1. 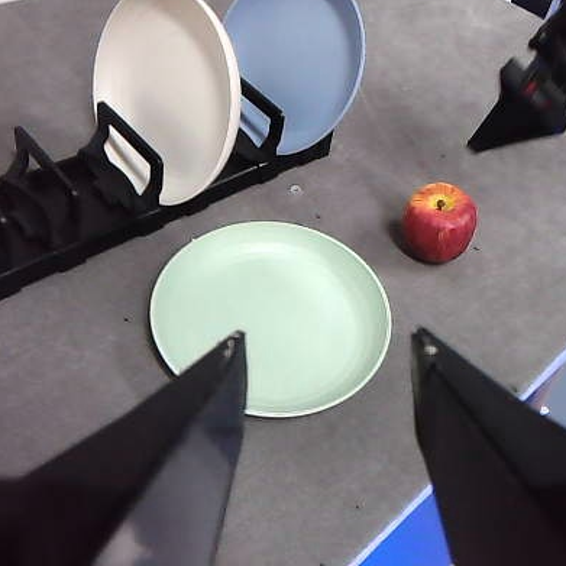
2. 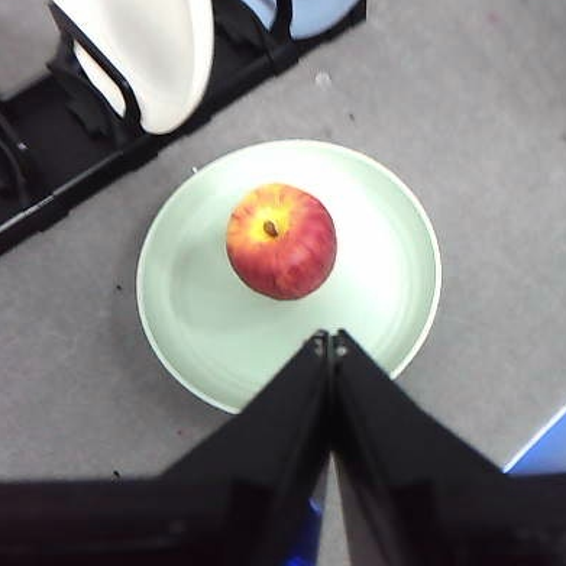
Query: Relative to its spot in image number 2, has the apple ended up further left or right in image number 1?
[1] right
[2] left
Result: 1
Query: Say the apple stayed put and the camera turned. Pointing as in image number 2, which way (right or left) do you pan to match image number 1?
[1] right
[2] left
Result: 2
